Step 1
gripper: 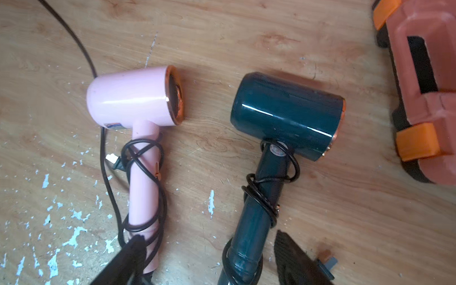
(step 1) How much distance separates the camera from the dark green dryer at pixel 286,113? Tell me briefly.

Somewhere near 19.2 cm.

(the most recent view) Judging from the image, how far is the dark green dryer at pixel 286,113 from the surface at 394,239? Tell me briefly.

Estimated: 18.1 cm.

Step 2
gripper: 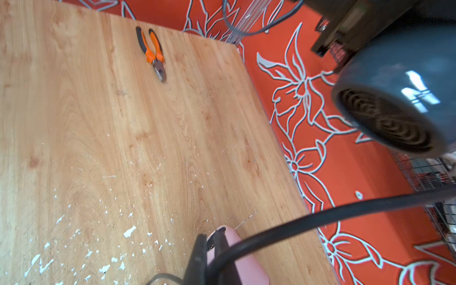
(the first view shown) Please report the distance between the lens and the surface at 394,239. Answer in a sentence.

That's 22.9 cm.

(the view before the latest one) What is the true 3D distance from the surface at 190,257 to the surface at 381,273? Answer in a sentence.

I'd say 20.9 cm.

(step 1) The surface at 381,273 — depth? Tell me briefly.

Around 22.3 cm.

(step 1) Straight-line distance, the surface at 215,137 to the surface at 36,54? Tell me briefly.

37.4 cm

